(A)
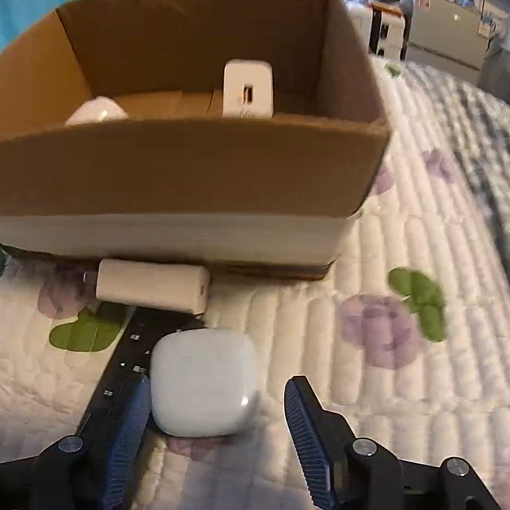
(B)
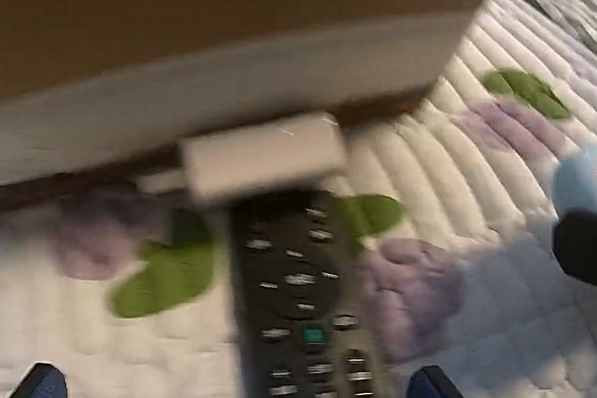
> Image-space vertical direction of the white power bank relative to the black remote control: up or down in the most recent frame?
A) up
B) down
A
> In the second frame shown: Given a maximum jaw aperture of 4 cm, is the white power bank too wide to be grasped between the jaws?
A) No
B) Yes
A
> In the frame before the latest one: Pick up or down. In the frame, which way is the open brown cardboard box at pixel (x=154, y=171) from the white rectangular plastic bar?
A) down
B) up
B
